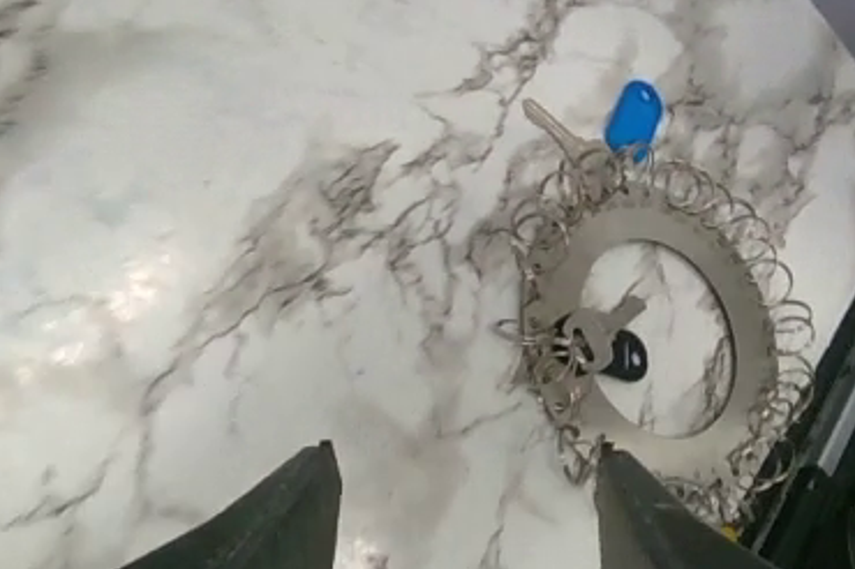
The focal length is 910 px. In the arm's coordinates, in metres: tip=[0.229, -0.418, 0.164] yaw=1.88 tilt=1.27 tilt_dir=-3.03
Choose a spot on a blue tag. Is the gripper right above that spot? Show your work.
Blue tag: pixel (634, 116)
Going straight down, the gripper lands at: (218, 561)
Error right in the picture ~ 0.161 m
Error up in the picture ~ 0.205 m
Picture right, in the arm's axes = (cos(yaw), sin(yaw)) = (cos(1.88), sin(1.88)) = (-0.304, 0.953)
Picture up, in the arm's axes = (-sin(yaw), cos(yaw)) = (-0.953, -0.304)
Move = error right * picture right + error up * picture up = 0.161 * (-0.304, 0.953) + 0.205 * (-0.953, -0.304) = (-0.244, 0.091) m
Target = tip + move = (0.229, -0.418) + (-0.244, 0.091) = (-0.015, -0.327) m
Length of the move = sqrt((-0.244)**2 + 0.091**2) = 0.260 m
Lined up (within 0.02 m)? 0.260 >= 0.02, so no
